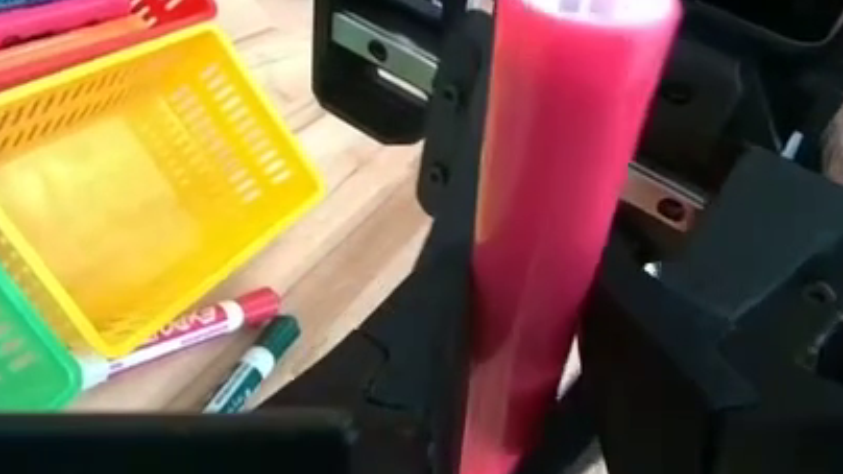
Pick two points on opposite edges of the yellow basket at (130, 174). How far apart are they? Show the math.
Actual span ≈ 11.5 cm
Opposite edges: (57, 75), (212, 287)
Apparent span = √((212 - 57)² + (287 - 75)²) = 263 px
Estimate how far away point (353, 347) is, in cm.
7.1
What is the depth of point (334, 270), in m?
0.446
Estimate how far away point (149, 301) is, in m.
0.327
